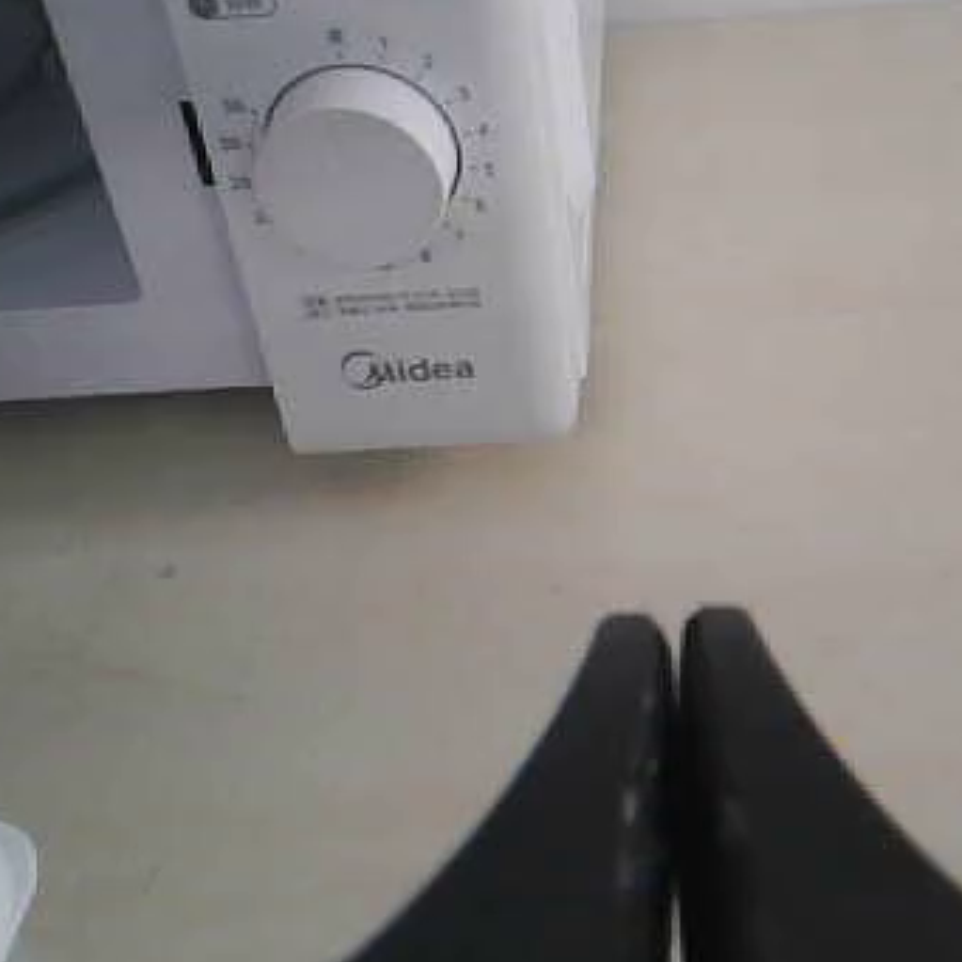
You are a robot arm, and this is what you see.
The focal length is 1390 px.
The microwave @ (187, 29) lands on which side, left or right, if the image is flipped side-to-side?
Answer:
Right.
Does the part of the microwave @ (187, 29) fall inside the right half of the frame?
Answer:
No.
